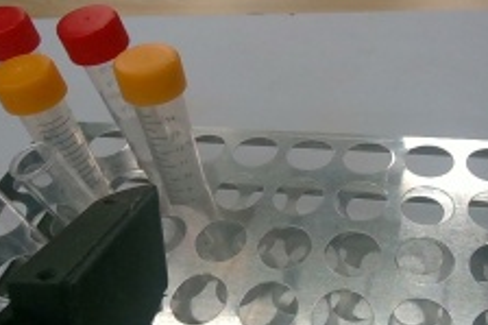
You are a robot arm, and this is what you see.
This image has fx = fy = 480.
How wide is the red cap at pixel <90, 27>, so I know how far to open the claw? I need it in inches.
Roughly 0.8 inches.
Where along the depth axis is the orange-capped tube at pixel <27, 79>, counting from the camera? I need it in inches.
Roughly 6.0 inches.
